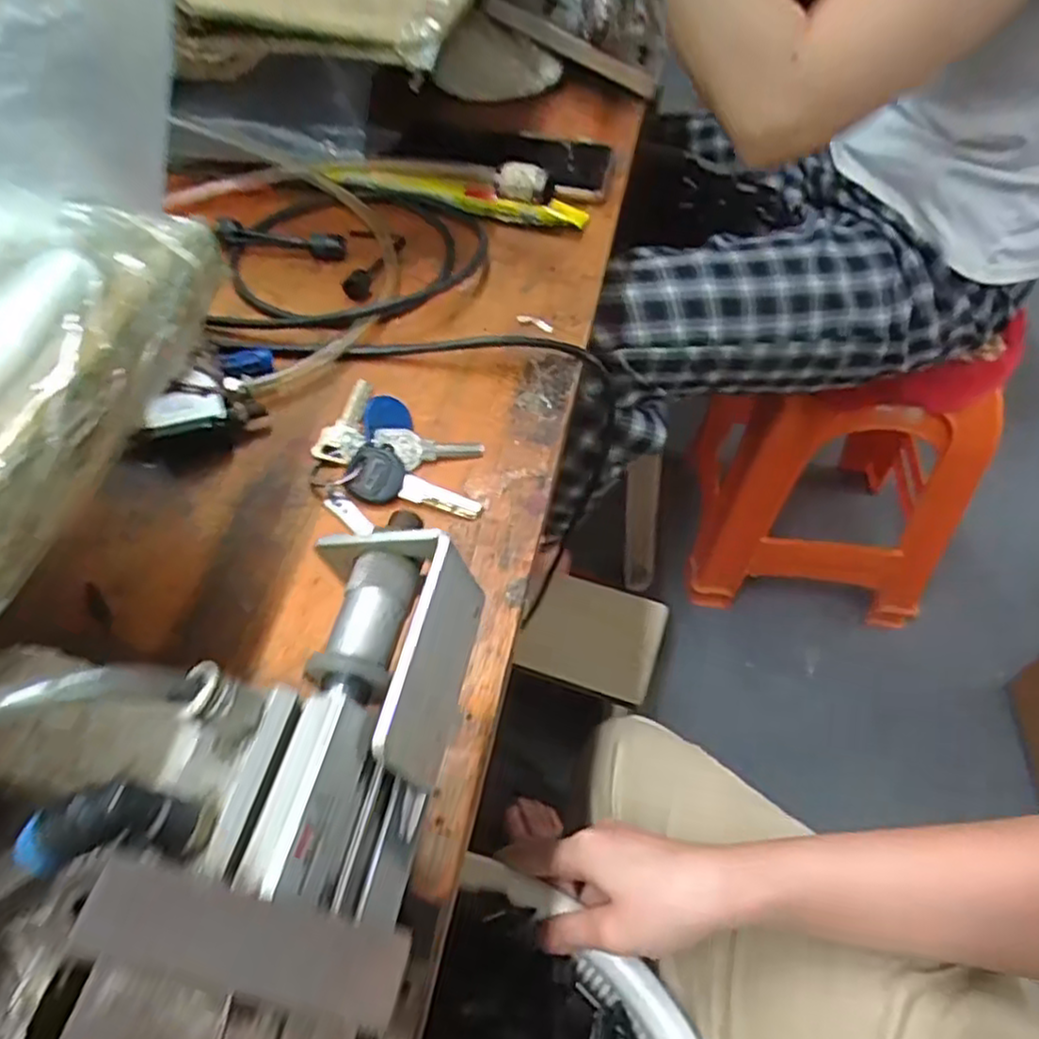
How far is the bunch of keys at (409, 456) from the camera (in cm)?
37.5
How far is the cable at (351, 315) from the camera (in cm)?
49.0
